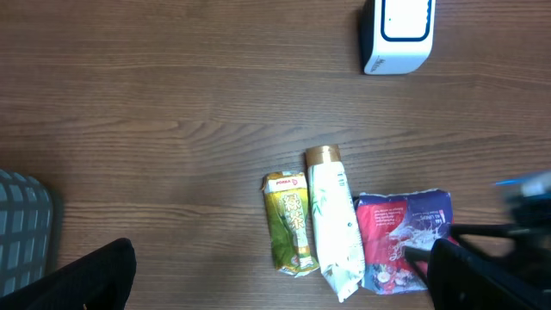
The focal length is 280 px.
In the wrist camera image, what side-to-side and up-down translation aligns the tool tip with the scanner @ (x=398, y=32)? Use a full sentence.
The in-plane displacement between the gripper axis and the scanner @ (x=398, y=32) amounts to 172 millimetres right and 56 millimetres up.
How far does the camera sit from the scanner @ (x=398, y=32)? Use a full sentence.
The scanner @ (x=398, y=32) appears at a camera distance of 395 millimetres.
